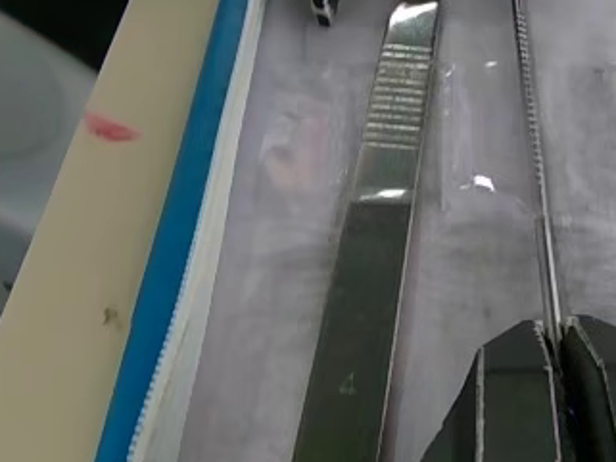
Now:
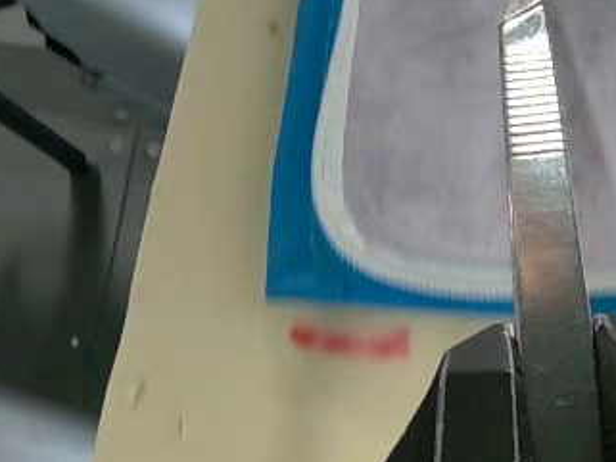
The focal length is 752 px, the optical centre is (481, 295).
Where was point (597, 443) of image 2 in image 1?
on the gripper
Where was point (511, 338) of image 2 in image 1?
on the gripper
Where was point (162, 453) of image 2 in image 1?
out of view
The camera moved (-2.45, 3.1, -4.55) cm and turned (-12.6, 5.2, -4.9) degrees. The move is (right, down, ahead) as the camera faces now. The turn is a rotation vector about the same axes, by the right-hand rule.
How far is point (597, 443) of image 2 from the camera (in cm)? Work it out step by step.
Match in image 1: it moves with the camera, so can't triangulate
Estimated depth ≈ 8.1 cm
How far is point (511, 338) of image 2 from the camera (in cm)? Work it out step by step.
Match in image 1: it moves with the camera, so can't triangulate
Estimated depth ≈ 8.8 cm
